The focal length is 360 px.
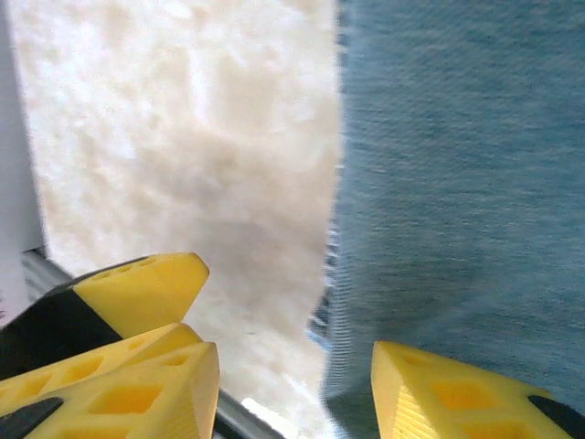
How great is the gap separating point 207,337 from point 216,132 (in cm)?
16.4

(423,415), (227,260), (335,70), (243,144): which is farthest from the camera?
(227,260)

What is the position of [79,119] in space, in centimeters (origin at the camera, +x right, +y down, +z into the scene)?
(-18.1, -8.8, 30.1)

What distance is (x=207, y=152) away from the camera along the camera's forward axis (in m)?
0.228

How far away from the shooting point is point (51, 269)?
17.44 inches

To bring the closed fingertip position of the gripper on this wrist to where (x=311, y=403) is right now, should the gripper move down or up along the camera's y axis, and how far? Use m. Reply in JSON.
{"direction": "down", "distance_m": 0.087}

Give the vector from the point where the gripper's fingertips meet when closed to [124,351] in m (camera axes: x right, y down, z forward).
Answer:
(-0.046, -0.001, 0.003)

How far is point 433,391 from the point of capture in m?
0.068

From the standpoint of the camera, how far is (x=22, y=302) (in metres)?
0.494

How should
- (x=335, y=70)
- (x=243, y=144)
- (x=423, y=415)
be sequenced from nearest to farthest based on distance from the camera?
(x=423, y=415), (x=335, y=70), (x=243, y=144)

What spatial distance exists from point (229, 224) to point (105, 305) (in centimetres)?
8.8

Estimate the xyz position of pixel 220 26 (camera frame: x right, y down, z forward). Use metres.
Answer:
(-0.039, -0.107, 0.195)

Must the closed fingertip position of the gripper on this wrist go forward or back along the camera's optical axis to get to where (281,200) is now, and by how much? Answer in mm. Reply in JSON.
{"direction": "forward", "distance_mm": 113}

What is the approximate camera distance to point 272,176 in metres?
0.205

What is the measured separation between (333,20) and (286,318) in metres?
0.170

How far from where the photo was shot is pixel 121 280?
0.575 ft

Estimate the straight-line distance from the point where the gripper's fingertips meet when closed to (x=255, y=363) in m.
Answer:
0.185

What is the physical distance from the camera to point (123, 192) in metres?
0.295

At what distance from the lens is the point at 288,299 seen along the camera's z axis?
0.226 meters

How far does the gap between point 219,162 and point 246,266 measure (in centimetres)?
7.0

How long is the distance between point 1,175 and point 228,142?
0.366m

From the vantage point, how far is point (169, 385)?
6.8 centimetres

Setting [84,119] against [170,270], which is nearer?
[170,270]

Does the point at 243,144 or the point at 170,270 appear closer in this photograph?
the point at 170,270

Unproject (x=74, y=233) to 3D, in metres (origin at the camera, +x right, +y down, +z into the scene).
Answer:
(-0.226, 0.011, 0.369)

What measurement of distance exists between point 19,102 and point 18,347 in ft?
1.252
